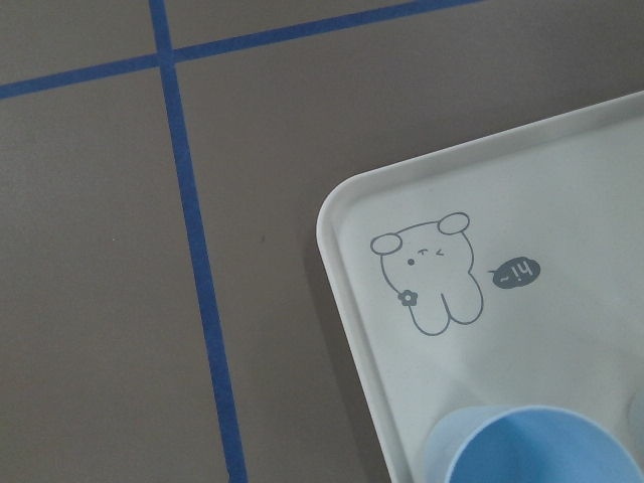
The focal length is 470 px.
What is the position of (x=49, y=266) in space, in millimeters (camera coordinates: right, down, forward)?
(-158, 13, 270)

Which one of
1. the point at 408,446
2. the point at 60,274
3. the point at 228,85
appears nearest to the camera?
the point at 408,446

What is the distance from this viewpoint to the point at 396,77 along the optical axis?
0.295 m

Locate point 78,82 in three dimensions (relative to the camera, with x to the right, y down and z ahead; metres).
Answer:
(-0.154, -0.103, 0.296)

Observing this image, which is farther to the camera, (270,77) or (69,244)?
(270,77)

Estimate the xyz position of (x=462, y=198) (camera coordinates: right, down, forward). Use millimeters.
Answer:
(83, -27, 276)

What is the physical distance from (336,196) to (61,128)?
0.176 metres

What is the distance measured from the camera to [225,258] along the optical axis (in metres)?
0.271

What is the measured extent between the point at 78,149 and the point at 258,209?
118 millimetres

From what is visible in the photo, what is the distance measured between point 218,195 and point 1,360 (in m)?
0.151

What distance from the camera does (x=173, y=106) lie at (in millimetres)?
292

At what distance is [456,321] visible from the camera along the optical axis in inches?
10.27

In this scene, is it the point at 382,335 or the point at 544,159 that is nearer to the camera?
the point at 382,335

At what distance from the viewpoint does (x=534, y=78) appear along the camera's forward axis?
0.967ft

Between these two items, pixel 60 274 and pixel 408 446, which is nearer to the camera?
pixel 408 446

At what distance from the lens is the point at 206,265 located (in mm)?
270

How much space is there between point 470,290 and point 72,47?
29.1 centimetres

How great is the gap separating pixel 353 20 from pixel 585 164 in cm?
17.0

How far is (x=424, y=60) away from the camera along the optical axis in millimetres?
298

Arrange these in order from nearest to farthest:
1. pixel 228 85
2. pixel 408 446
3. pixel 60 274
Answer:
pixel 408 446
pixel 60 274
pixel 228 85

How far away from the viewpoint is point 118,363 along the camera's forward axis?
259 mm

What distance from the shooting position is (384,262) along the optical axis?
0.268 m

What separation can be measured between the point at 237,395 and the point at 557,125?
243mm
